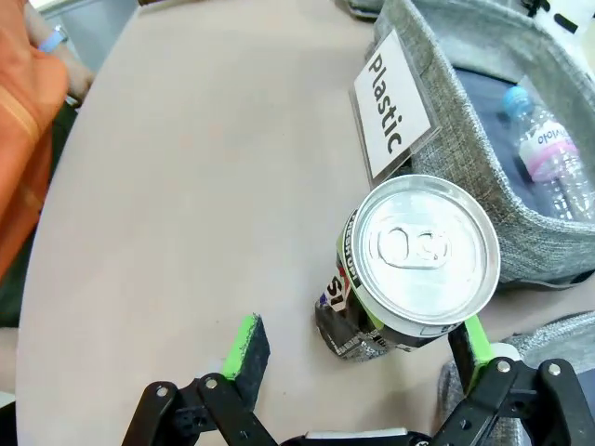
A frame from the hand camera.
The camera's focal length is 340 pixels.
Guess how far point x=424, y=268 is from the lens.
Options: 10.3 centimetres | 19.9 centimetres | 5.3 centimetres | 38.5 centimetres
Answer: 10.3 centimetres
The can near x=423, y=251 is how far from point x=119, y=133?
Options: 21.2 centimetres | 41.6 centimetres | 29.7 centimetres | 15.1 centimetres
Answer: 29.7 centimetres
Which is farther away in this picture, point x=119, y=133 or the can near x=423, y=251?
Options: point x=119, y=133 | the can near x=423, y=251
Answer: point x=119, y=133
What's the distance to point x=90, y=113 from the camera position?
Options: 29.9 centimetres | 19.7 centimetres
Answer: 29.9 centimetres
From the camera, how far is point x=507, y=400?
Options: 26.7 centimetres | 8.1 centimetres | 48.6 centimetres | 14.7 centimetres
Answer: 8.1 centimetres
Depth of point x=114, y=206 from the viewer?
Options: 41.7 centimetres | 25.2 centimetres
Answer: 25.2 centimetres
